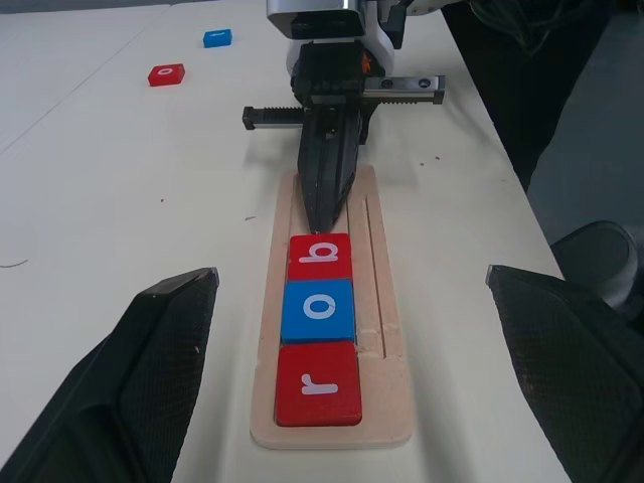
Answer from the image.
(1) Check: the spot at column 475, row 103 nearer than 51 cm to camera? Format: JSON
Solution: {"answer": true}
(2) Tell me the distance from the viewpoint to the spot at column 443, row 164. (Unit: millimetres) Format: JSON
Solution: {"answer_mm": 263}
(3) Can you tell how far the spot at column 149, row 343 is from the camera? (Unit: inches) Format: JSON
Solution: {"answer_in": 2.6}
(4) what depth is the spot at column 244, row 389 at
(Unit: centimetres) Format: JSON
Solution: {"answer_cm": 16.2}
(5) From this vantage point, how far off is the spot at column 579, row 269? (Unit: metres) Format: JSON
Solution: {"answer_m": 0.355}
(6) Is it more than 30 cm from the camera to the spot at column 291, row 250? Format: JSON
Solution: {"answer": false}
